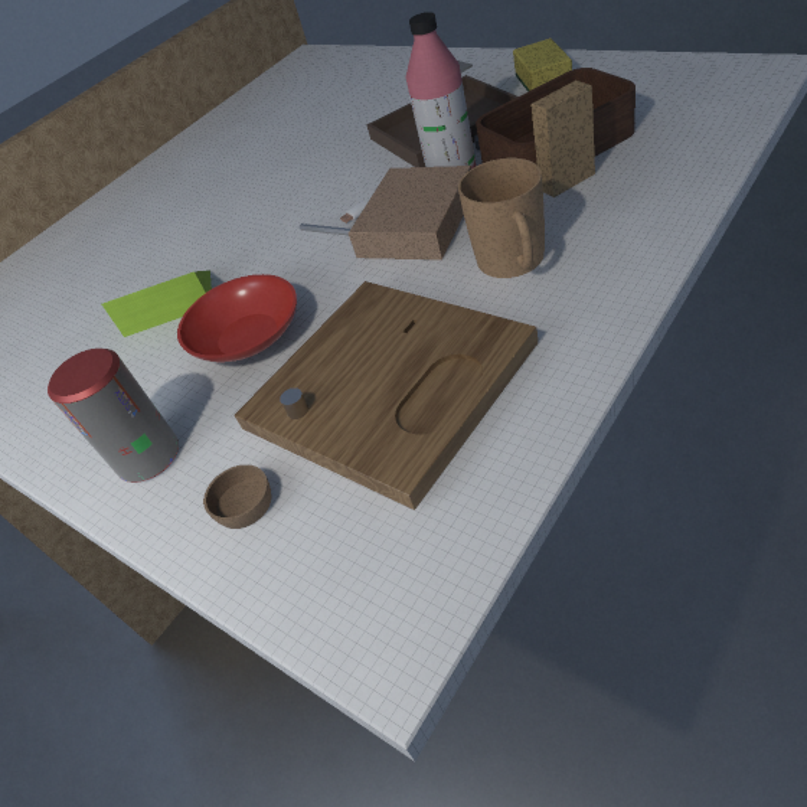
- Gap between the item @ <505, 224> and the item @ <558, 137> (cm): 7.5
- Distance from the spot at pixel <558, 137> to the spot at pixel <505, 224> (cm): 16.6
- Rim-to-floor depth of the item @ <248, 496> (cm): 1.7
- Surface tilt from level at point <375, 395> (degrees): 0
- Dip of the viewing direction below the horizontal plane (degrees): 45
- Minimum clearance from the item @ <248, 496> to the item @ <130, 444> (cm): 7.2
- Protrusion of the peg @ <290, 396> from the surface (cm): 2.0
